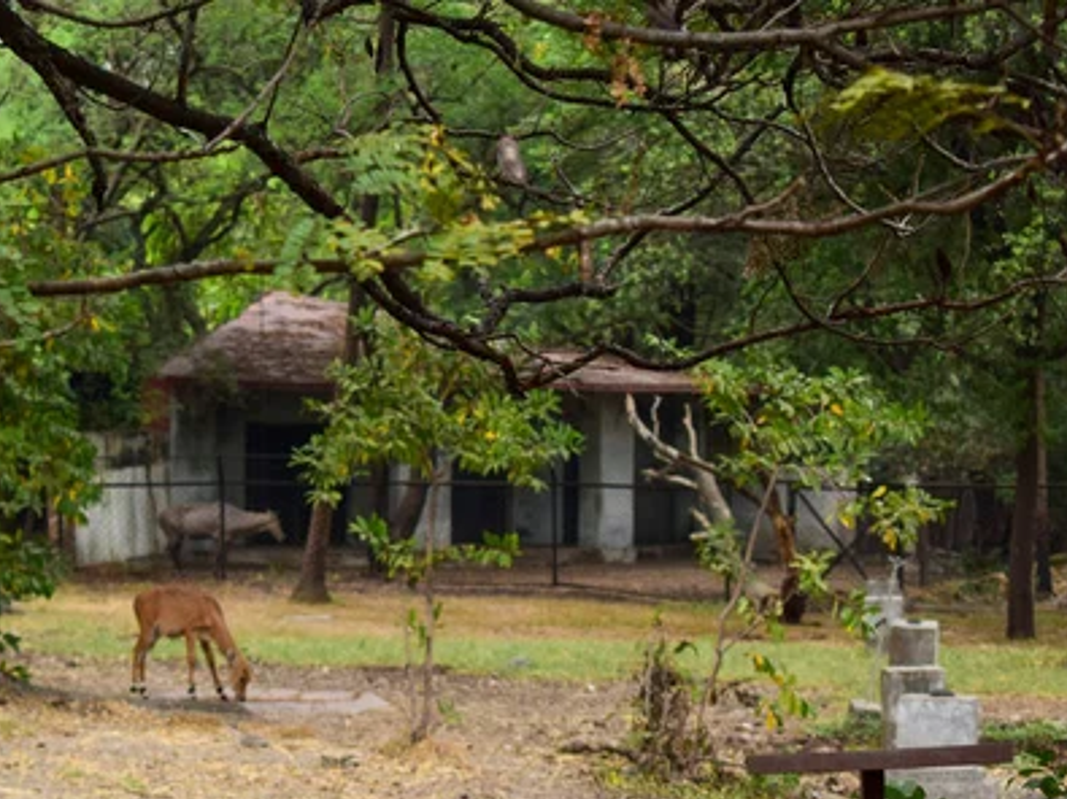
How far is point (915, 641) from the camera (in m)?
14.047
